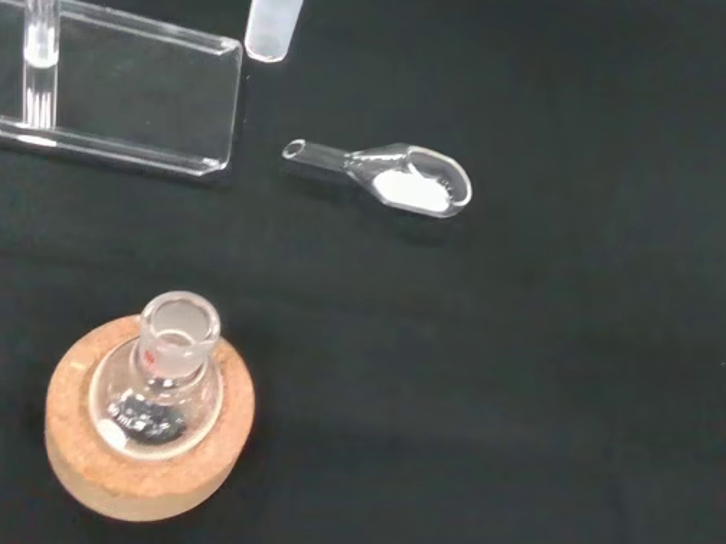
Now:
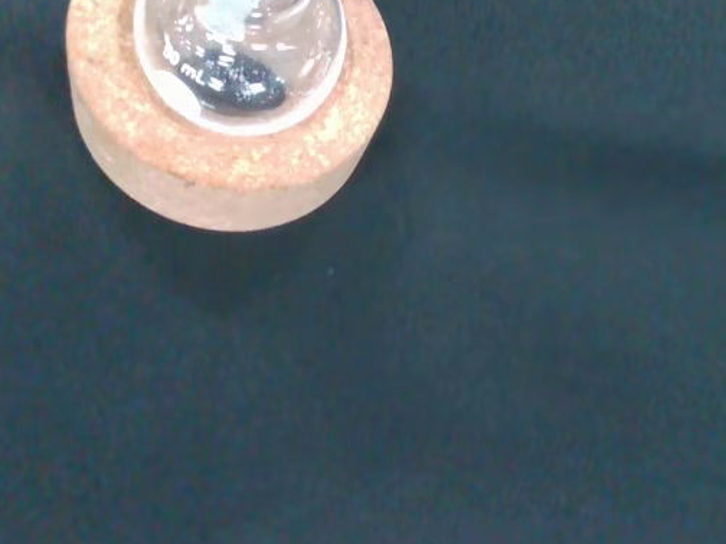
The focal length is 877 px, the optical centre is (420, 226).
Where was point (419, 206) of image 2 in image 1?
[272, 499]
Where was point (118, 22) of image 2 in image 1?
[80, 390]
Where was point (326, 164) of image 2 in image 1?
[203, 479]
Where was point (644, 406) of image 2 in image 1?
out of view
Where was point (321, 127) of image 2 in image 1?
[202, 453]
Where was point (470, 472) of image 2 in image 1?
out of view
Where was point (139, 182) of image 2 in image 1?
[82, 491]
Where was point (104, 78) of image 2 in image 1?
[68, 427]
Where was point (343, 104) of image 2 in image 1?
[218, 437]
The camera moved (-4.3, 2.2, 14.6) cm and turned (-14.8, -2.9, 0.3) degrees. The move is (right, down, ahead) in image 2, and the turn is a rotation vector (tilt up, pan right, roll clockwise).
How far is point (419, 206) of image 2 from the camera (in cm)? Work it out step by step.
Same point in image 1: (272, 499)
Lens distortion: small
With the camera's turn undone = (272, 499) rotated by (14.8, 2.9, -0.3) degrees = (324, 264)
Disparity in x = 324 - 419 = -95 px
Pixels from centre = 324 - 420 = -96 px
Depth = (focal length · move right - pixels from centre · move ahead) / disparity = (877 · (-4.3) - (-96) · 14.6) / (-95) = (-3771.1 - (-1401.6)) / (-95) = -2369.5 / (-95) = 24.9 cm
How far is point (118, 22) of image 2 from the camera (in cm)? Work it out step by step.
Same point in image 1: (80, 390)
Lens distortion: small
With the camera's turn undone = (80, 390) rotated by (14.8, 2.9, -0.3) degrees = (135, 162)
Disparity in y = 162 - 22 = 140 px
Pixels from centre = 162 - 226 = -64 px
Depth = (focal length · move down - pixels from centre · move ahead) / disparity = (877 · 2.2 - (-64) · 14.6) / 140 = (1929.4 - (-934.4)) / 140 = 2863.8 / 140 = 20.5 cm
